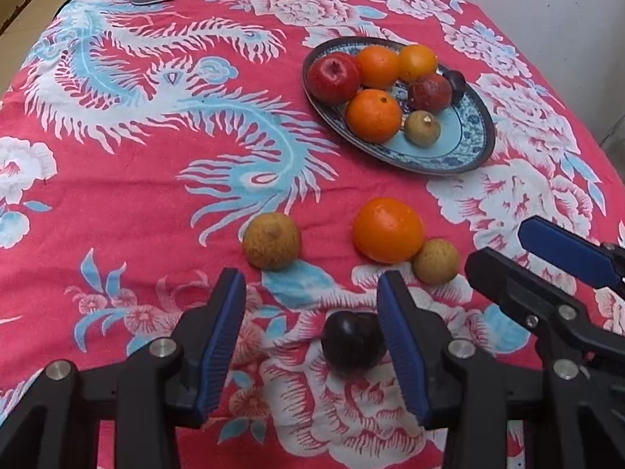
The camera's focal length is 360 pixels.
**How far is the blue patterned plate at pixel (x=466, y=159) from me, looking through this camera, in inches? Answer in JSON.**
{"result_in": 8.9}

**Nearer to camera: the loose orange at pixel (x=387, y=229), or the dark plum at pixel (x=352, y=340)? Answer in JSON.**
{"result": "dark plum"}

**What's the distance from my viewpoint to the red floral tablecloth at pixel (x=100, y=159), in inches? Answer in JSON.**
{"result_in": 7.0}

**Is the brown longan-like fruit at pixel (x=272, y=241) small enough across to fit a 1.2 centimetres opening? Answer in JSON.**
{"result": false}

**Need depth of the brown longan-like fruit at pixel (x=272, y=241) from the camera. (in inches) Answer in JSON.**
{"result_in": 5.9}

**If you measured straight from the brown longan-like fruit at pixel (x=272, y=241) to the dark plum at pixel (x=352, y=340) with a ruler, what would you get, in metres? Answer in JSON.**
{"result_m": 0.052}

